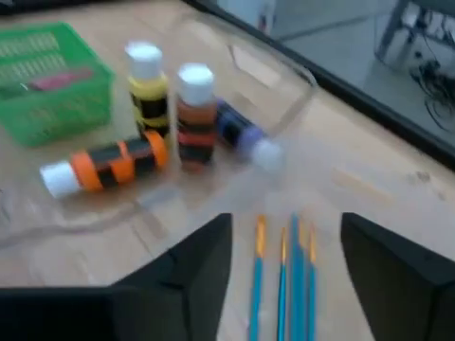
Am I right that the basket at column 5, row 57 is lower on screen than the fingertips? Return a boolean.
False

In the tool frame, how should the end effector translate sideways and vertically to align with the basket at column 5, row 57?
30.4 centimetres left and 5.6 centimetres up

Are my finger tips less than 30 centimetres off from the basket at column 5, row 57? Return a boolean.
False

